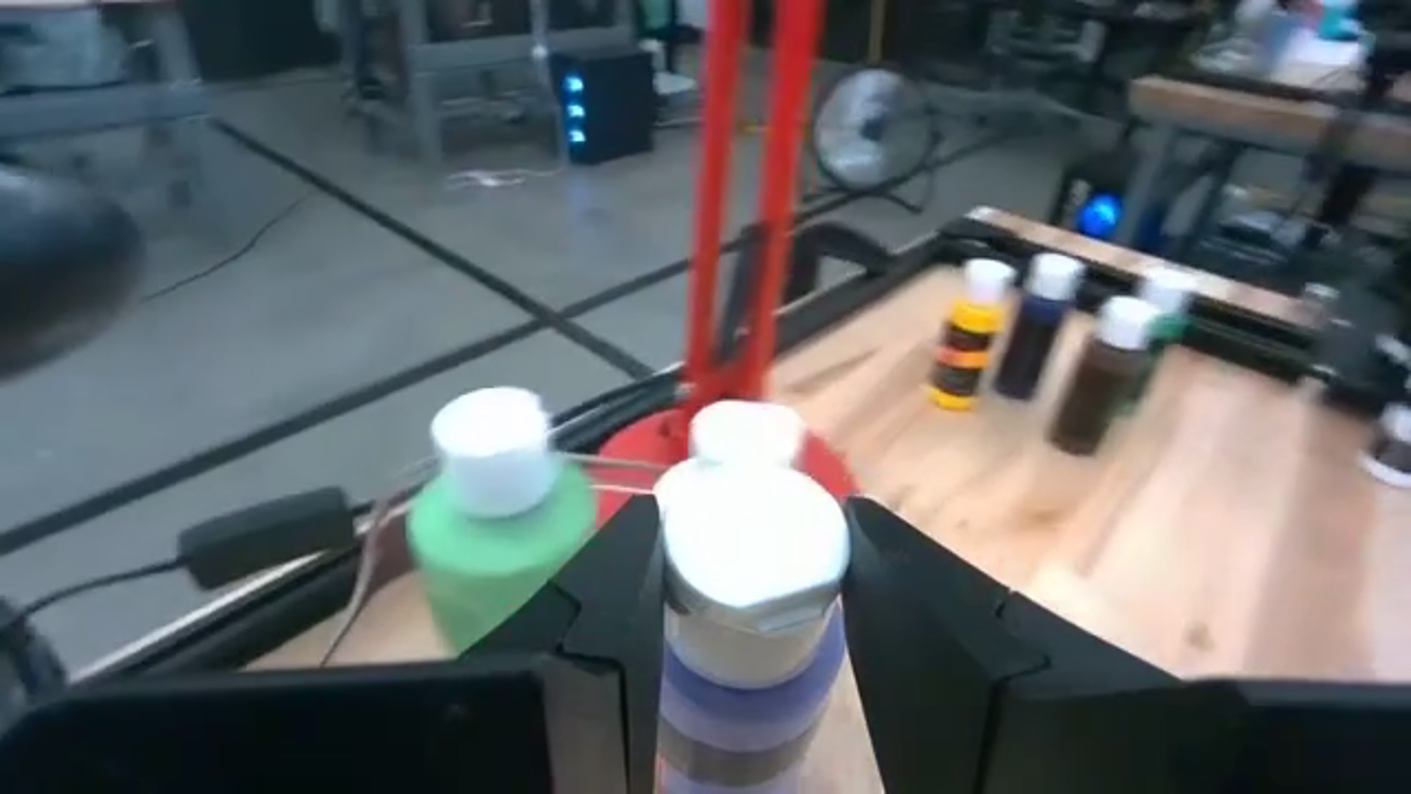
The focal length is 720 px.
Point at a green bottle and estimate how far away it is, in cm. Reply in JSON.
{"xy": [1169, 285], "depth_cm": 45.3}
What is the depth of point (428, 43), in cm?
297.8
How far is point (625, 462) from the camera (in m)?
0.381
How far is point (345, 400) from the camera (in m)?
1.884
